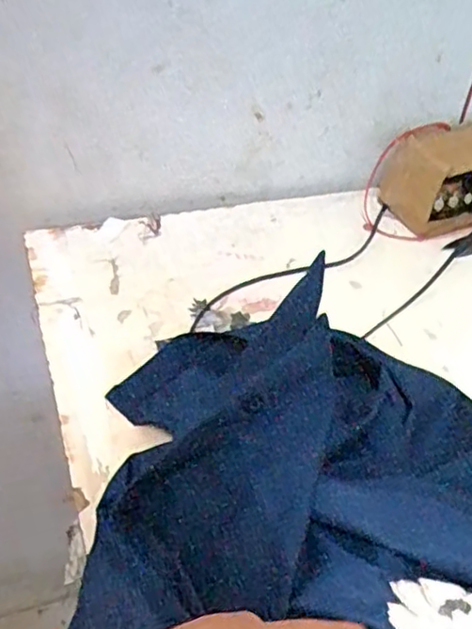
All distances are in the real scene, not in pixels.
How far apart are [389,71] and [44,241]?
362 millimetres

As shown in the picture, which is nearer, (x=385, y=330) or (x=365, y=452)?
(x=365, y=452)

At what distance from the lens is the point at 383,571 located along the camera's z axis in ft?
0.994

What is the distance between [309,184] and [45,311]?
0.987 feet

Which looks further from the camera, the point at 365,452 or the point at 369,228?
the point at 369,228

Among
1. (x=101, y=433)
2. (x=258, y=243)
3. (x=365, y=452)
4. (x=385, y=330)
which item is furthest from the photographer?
(x=258, y=243)

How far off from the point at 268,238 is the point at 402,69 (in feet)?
0.687

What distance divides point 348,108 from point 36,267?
1.077 ft

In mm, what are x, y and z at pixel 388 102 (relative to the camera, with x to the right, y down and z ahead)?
(152, -210, 636)

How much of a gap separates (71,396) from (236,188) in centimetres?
28.2

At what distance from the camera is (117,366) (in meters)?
0.494

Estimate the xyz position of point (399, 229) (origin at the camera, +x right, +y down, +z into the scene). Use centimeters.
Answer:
(16.3, -8.4, 63.3)

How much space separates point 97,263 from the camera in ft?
1.864

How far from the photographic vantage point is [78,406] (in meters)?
0.462

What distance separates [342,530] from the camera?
31.9cm

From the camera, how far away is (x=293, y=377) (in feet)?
1.199

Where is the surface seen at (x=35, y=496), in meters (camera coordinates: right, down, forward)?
(-0.266, 0.242, 0.847)

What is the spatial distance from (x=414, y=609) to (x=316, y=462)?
88mm

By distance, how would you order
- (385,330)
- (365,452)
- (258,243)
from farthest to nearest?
(258,243) > (385,330) > (365,452)

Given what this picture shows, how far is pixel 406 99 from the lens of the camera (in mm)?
642

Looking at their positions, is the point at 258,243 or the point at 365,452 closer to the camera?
the point at 365,452

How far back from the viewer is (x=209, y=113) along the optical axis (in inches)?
23.12

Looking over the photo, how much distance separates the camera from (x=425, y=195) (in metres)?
0.611
